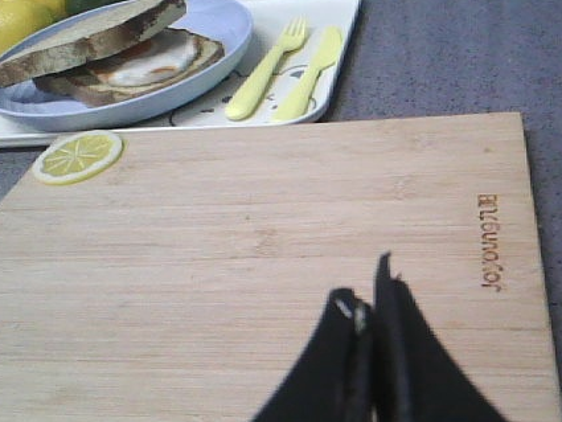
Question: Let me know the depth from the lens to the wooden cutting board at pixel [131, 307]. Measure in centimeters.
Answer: Roughly 32.8 centimeters.

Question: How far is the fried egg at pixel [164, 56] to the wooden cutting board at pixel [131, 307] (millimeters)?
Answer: They're about 245 millimeters apart.

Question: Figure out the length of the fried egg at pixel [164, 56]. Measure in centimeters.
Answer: It's 8.1 centimeters long.

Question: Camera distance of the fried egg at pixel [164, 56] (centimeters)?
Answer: Looks like 51.4 centimeters.

